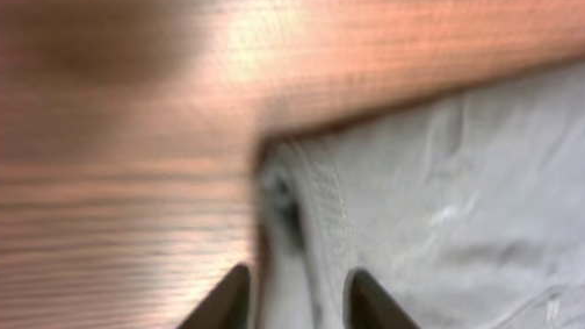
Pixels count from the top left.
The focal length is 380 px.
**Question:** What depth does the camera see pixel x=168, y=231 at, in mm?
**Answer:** 155 millimeters

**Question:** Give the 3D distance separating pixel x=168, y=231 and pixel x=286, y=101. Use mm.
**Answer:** 71 millimeters

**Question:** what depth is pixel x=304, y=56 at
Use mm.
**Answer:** 146 millimeters

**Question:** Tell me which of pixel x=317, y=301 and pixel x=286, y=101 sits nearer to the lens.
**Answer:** Pixel x=286, y=101

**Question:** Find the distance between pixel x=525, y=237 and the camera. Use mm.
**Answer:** 224 millimeters

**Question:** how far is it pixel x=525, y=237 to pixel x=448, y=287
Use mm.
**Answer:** 58 millimeters

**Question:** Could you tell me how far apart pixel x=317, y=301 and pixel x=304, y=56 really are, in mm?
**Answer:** 118 millimeters

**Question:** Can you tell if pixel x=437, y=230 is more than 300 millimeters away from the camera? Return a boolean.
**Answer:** False

